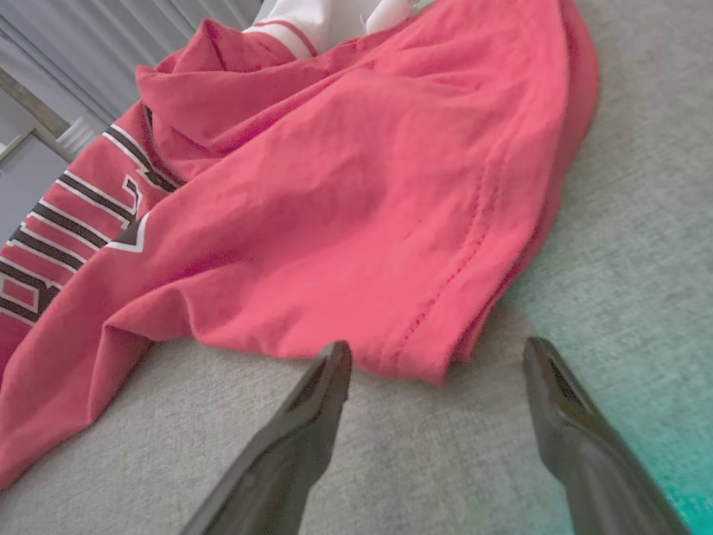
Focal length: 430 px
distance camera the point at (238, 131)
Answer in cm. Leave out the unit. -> 22.6
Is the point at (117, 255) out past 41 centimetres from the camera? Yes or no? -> no
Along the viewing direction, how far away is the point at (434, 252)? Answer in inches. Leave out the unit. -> 4.6
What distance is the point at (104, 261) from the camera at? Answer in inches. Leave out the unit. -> 7.0
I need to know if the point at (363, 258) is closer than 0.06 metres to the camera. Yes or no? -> no
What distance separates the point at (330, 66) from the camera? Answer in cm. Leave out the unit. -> 24.1
